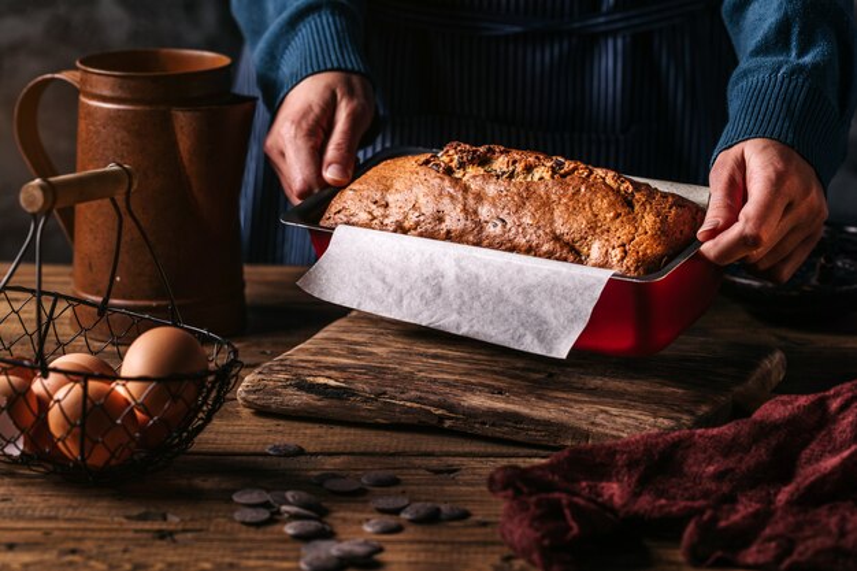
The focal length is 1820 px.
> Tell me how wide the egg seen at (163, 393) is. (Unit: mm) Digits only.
41
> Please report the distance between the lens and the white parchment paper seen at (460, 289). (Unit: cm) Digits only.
105
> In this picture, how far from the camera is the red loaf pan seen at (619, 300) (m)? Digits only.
1.03
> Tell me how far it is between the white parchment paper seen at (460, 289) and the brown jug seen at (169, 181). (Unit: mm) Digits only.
206
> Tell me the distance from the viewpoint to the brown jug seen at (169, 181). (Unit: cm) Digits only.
113
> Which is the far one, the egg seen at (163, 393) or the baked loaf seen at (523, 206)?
baked loaf
